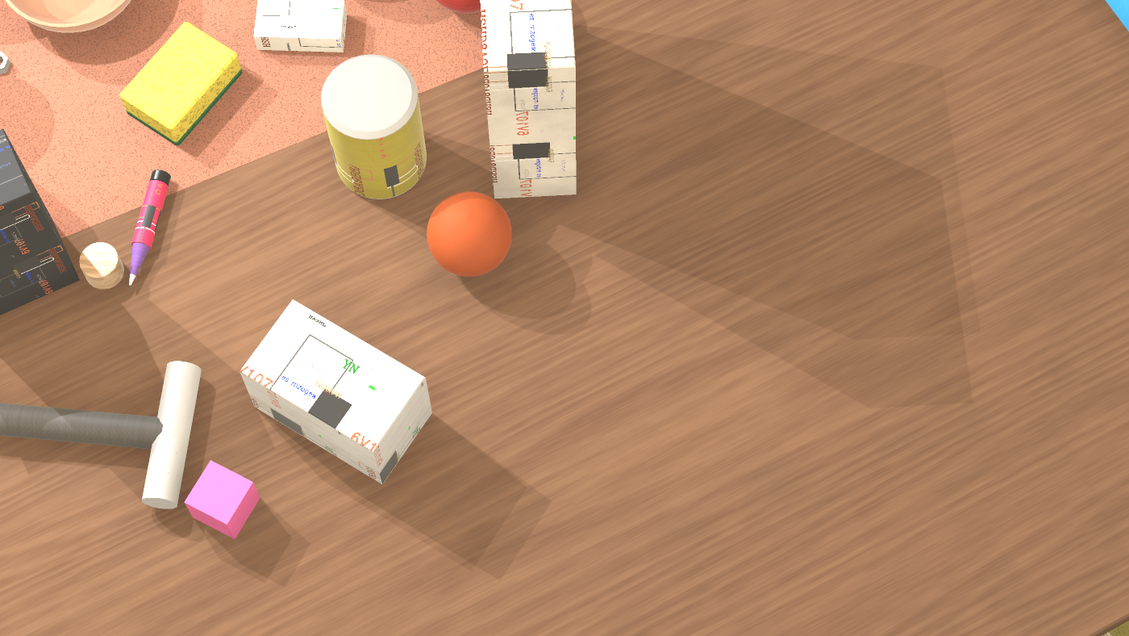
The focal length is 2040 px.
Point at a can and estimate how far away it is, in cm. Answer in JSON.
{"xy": [374, 126], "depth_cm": 154.8}
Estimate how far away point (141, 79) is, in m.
1.656
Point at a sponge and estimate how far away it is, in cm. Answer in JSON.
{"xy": [181, 83], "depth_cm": 165.4}
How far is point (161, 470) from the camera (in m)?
1.529
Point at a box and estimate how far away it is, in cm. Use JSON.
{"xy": [530, 96], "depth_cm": 149.5}
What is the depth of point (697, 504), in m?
1.543
